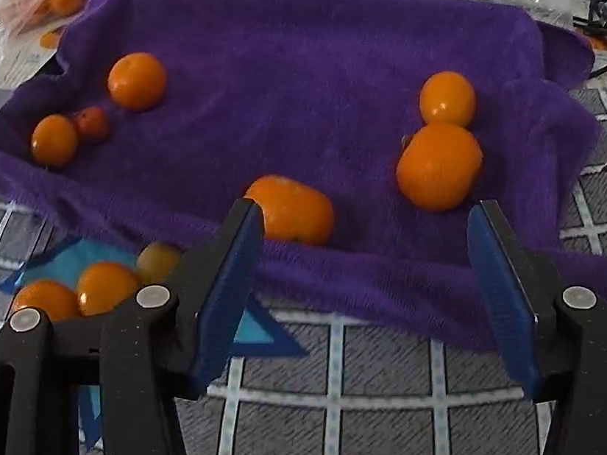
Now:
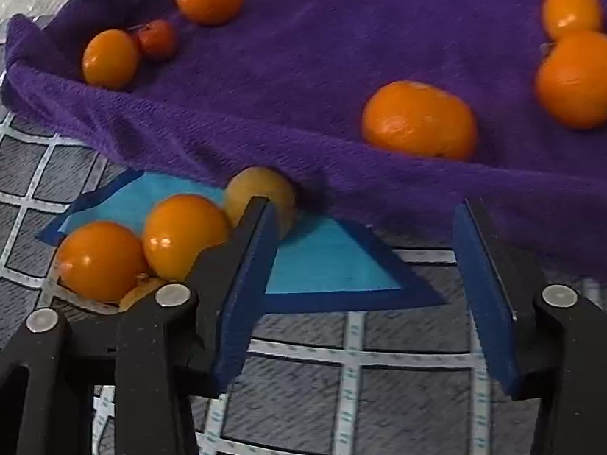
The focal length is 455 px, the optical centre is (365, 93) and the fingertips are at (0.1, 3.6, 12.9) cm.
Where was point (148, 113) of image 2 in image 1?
[79, 194]
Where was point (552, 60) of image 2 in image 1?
[408, 152]
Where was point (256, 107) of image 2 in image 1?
[167, 190]
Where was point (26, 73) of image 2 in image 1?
out of view
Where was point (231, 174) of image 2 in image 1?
[142, 246]
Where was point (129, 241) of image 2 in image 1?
[68, 296]
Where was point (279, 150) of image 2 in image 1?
[173, 231]
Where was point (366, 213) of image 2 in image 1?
[245, 280]
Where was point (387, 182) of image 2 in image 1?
[259, 259]
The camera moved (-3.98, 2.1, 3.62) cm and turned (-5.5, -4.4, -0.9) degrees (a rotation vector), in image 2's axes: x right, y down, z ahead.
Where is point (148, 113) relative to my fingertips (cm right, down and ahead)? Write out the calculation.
In image 1: (79, 194)
Lens distortion: too large to triangulate
Depth by eye ~ 16.3 cm
Right of the camera ~ -8.5 cm
Down from the camera ~ 0.8 cm
Offset = (right, down, depth) - fingertips = (-8.5, 0.8, 16.3) - (0.1, 3.6, 12.9) = (-8.6, -2.8, 3.4) cm
Between the fingers? no
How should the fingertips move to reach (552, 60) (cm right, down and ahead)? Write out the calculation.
In image 1: (408, 152)
Lens distortion: too large to triangulate
Depth by eye ~ 17.3 cm
Right of the camera ~ 7.6 cm
Down from the camera ~ -1.4 cm
Offset = (right, down, depth) - fingertips = (7.6, -1.4, 17.3) - (0.1, 3.6, 12.9) = (7.5, -5.0, 4.4) cm
Between the fingers? no
